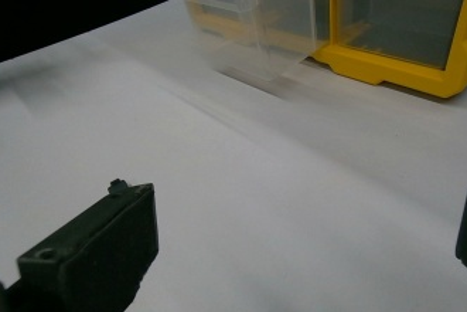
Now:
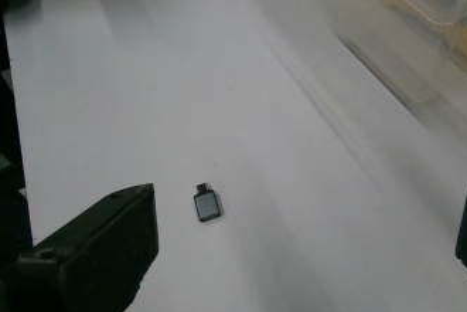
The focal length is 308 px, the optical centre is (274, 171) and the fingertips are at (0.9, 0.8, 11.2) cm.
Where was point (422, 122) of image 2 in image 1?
[285, 99]
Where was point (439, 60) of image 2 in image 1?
[265, 55]
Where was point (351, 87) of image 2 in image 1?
[229, 94]
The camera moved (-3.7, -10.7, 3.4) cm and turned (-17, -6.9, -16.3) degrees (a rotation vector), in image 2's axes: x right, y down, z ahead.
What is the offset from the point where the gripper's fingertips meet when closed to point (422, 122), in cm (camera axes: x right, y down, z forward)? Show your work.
Same point in image 1: (285, 99)
Lens distortion: small
With the camera's turn undone = (285, 99) rotated by (17, 6.9, 16.3) degrees = (363, 4)
Parallax in y = 4 - 122 = -118 px
Pixels from centre = 4 - 171 = -167 px
Depth = (focal length * move down - pixels from centre * move ahead) / parallax = (308 * (-10.7) - (-167) * 3.4) / (-118) = (-3295.6 - (-567.8)) / (-118) = -2727.8 / (-118) = 23.1 cm
Right of the camera = (x - centre x) * depth / focal length = (422 - 274) * 23.1 / 308 = 11.1 cm
Down from the camera = (y - centre y) * depth / focal length = (122 - 171) * 23.1 / 308 = -3.7 cm
From the fingertips = (right, down, depth) - fingertips = (11.1, -3.7, 23.1) - (0.9, 0.8, 11.2) = (10.2, -4.5, 11.9) cm
If I closed now, would that point be between the fingertips? no
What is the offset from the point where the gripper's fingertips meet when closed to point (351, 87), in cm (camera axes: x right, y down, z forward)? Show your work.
Same point in image 1: (229, 94)
Lens distortion: small
With the camera's turn undone = (229, 94) rotated by (17, 6.9, 16.3) degrees = (303, -18)
Parallax in y = -18 - 87 = -105 px
Pixels from centre = -18 - 171 = -189 px
Depth = (focal length * move down - pixels from centre * move ahead) / parallax = (308 * (-10.7) - (-189) * 3.4) / (-105) = (-3295.6 - (-642.6)) / (-105) = -2653 / (-105) = 25.3 cm
Right of the camera = (x - centre x) * depth / focal length = (351 - 274) * 25.3 / 308 = 6.3 cm
Down from the camera = (y - centre y) * depth / focal length = (87 - 171) * 25.3 / 308 = -6.9 cm
From the fingertips = (right, down, depth) - fingertips = (6.3, -6.9, 25.3) - (0.9, 0.8, 11.2) = (5.4, -7.7, 14.1) cm
If I closed now, would that point be between the fingertips? no
